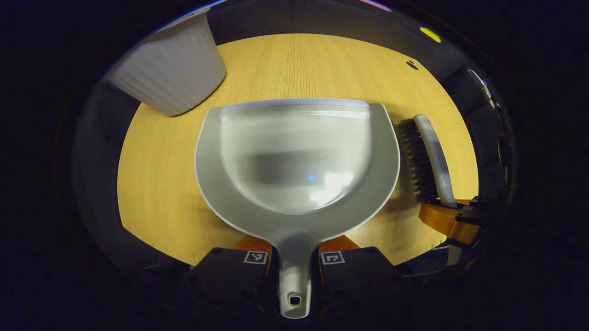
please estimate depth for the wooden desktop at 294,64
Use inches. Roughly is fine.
Around 7 in.
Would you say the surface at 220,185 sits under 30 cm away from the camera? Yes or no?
Yes
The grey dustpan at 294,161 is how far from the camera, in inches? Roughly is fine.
Looks like 5 in.
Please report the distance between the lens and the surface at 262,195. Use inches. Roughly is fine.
Looks like 5 in.
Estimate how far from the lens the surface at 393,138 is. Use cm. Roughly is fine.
I'd say 12 cm.
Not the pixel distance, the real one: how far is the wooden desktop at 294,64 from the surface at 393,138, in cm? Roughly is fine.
Looks like 20 cm.
